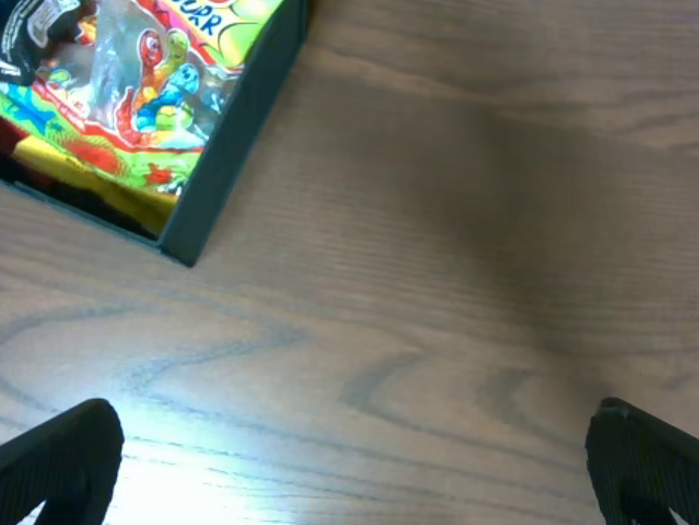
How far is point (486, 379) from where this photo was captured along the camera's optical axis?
333 millimetres

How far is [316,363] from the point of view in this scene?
0.321 m

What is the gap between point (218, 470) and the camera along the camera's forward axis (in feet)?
1.004

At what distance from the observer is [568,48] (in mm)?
373

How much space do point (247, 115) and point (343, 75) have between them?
9.2cm

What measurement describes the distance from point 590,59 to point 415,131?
6.07 inches

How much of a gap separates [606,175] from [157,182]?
31.7cm

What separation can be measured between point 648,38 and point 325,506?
0.424m

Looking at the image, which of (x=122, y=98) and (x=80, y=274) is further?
(x=80, y=274)

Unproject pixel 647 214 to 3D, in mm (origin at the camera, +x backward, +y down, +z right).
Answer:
(-363, -36, 223)

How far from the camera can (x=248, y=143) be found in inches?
12.72

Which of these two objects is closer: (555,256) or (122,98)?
(122,98)

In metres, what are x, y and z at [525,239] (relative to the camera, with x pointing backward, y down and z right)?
(-0.349, -0.016, 0.126)

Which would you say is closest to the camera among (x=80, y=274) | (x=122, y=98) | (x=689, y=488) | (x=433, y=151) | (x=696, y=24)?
(x=689, y=488)

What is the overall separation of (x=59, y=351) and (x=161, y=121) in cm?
15.7

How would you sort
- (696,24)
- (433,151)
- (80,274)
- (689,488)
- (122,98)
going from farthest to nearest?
(696,24)
(433,151)
(80,274)
(122,98)
(689,488)

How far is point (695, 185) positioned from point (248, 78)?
0.339 m

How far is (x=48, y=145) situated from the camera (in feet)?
0.975

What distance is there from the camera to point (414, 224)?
13.42 inches

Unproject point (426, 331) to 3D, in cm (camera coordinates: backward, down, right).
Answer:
(-33.2, 4.7, 5.2)

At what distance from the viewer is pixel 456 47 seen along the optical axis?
362 mm

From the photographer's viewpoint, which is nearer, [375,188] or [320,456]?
[320,456]

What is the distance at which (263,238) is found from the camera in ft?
1.075
